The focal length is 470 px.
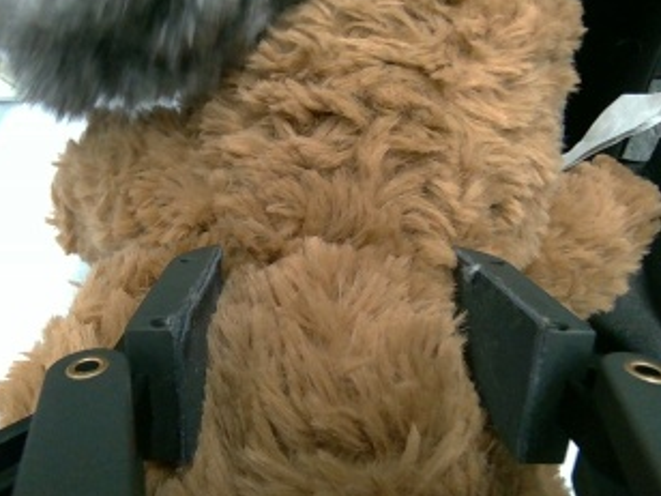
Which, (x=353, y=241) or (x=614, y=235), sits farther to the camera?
(x=614, y=235)

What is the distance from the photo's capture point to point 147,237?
4.91 inches

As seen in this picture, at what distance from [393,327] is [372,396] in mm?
14

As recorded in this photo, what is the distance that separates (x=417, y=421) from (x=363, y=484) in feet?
0.046

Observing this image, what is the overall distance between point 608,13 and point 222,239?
41.3cm

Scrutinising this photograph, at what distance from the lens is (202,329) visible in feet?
0.285

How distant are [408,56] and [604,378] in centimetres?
8.2

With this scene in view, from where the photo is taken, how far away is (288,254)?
10.6cm

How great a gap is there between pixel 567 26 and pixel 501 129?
42 mm

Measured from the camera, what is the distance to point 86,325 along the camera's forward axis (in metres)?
0.098

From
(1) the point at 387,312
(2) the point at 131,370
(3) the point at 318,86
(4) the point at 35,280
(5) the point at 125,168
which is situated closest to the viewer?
(2) the point at 131,370

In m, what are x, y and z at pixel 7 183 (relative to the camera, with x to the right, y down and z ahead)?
(-0.186, -0.037, 0.254)

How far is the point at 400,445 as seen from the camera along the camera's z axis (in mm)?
82

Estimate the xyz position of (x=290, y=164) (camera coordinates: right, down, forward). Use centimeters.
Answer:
(-1.0, -2.0, 11.4)

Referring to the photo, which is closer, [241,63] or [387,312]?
[387,312]

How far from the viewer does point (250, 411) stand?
0.276 feet

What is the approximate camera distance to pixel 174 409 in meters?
0.072

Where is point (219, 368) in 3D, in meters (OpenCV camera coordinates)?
(-0.021, 0.023, 0.088)

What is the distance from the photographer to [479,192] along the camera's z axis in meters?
0.111

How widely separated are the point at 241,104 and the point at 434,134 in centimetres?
5.2

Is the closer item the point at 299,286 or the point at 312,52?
the point at 299,286

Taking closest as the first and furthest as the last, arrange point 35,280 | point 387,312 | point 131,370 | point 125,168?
point 131,370
point 387,312
point 125,168
point 35,280

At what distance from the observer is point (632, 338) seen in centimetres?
24.9
